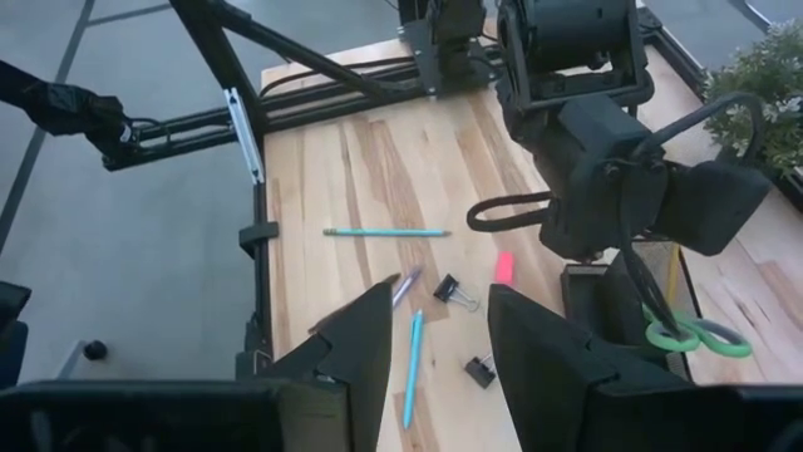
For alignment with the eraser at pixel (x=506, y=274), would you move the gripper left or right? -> right
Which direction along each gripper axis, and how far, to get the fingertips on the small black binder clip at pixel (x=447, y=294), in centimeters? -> right 4.7cm, down 21.2cm, forward 37.3cm
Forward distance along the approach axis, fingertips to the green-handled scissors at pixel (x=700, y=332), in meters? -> 0.201m
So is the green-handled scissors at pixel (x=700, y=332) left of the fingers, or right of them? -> right
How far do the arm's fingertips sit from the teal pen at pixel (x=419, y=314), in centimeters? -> 42.6cm
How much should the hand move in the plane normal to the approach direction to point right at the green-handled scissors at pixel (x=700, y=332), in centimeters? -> right 24.9cm, down 15.2cm
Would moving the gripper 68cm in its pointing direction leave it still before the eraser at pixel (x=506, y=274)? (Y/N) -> N
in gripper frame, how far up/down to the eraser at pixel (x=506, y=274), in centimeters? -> down 19.0cm
